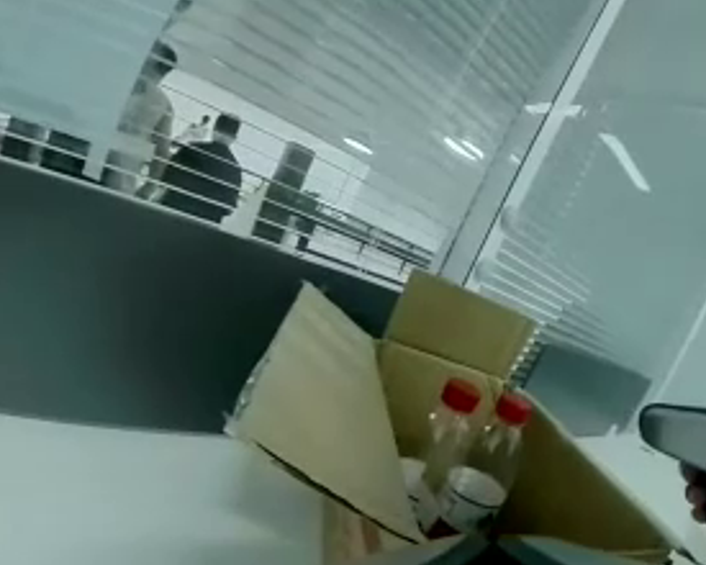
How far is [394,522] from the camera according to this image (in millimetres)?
141

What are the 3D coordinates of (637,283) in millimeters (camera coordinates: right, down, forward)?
(750, -18, 851)

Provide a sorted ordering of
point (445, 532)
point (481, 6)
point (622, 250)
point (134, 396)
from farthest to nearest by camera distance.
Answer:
point (622, 250) > point (481, 6) > point (134, 396) > point (445, 532)

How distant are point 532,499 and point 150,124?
57.4cm

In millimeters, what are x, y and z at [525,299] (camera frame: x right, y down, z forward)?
(317, 26, 676)

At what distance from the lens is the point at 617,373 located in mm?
918

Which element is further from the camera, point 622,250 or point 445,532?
point 622,250

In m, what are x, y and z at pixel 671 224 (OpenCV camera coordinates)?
(0.858, -0.197, 0.838)

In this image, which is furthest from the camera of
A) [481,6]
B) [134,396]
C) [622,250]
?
[622,250]

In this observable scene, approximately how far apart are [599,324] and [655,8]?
0.751m

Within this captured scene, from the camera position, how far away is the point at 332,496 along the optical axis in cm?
13.6

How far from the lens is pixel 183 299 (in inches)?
16.58

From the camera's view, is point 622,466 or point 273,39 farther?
point 622,466

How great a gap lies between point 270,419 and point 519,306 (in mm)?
625

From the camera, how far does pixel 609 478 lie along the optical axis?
0.820 ft

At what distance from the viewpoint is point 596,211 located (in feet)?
2.266

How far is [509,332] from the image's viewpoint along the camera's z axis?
434 millimetres

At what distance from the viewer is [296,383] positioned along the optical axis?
205mm

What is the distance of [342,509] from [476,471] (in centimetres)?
12.3

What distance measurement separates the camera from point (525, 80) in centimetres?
54.9

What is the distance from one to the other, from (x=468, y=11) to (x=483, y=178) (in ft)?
0.815

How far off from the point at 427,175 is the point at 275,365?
42.8cm
